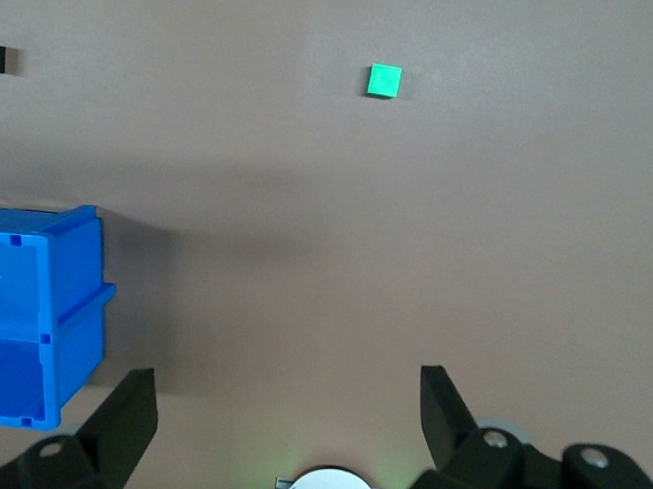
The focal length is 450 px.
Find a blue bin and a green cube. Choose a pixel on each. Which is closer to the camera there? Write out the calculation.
Blue bin: pixel (27, 293), depth ≈ 64.2 cm
Green cube: pixel (383, 84), depth ≈ 54.6 cm
Comparison: 54.6 < 64.2
Closer: green cube
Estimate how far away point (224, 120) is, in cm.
59.4
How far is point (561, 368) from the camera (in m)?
0.64
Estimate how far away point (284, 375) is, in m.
0.67
